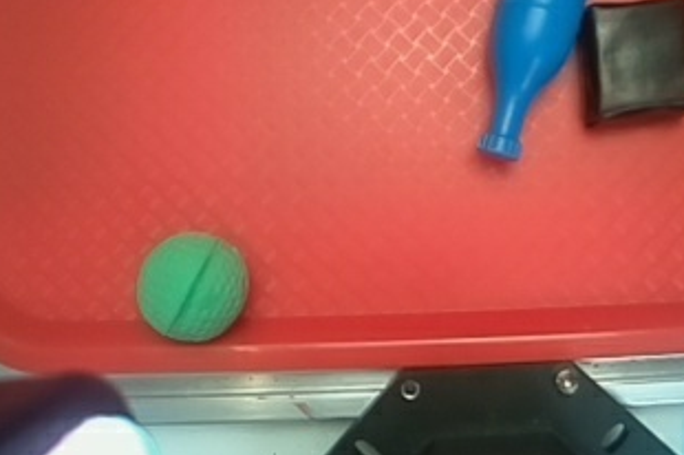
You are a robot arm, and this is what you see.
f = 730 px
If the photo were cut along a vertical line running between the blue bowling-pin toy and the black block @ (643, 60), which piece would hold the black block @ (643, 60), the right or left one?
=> right
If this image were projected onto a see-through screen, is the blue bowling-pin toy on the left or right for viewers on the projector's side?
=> right
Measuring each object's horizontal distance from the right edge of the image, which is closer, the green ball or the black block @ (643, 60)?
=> the black block
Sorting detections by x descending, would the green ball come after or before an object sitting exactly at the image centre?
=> after
